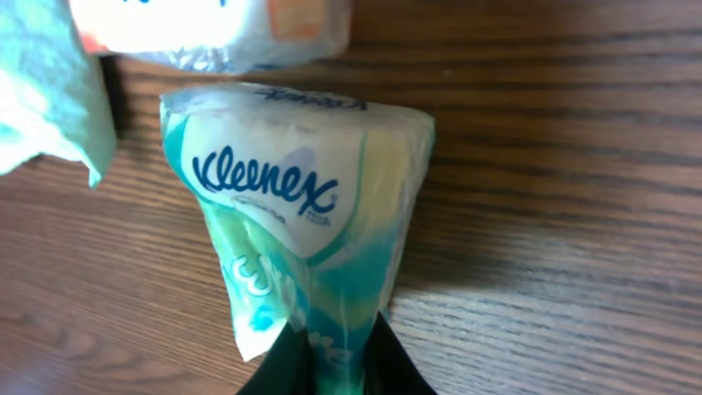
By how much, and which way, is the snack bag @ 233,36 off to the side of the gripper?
18 mm to the left
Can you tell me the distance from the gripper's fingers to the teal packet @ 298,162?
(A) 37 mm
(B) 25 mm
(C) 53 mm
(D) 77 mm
C
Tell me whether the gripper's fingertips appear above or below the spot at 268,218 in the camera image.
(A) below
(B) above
A
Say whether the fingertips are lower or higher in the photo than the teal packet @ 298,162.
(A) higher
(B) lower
B
